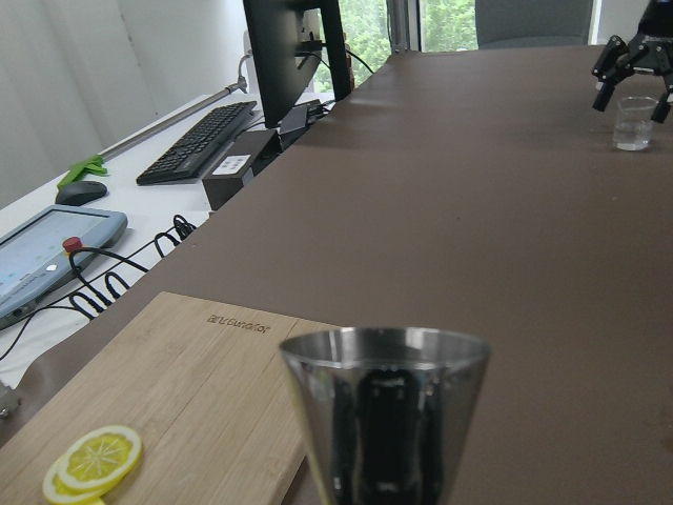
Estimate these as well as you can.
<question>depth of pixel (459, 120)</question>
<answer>about 33.6 in</answer>
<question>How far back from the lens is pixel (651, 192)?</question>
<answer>about 23.0 in</answer>
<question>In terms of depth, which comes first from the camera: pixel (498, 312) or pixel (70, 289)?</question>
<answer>pixel (498, 312)</answer>
